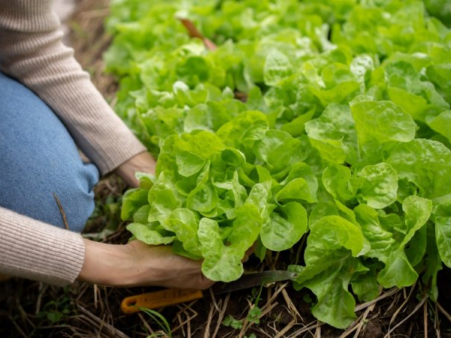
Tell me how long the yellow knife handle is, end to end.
Roughly 11.3 cm at its longest.
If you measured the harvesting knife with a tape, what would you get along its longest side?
About 24.1 cm.
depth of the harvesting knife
115.0 cm or so.
